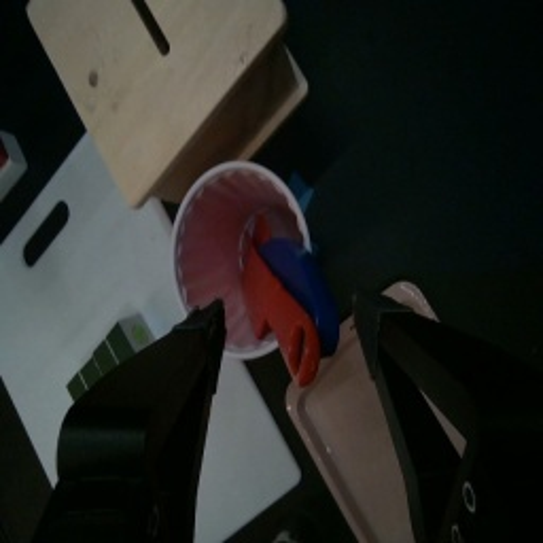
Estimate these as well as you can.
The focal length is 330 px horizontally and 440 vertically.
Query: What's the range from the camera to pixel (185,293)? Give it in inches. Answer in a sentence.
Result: Its depth is about 9.7 in.
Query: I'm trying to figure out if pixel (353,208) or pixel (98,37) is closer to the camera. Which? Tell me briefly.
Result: Pixel (98,37).
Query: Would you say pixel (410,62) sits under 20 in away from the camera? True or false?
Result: true
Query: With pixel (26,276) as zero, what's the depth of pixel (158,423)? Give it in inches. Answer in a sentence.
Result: Depth difference is -12.9 in.
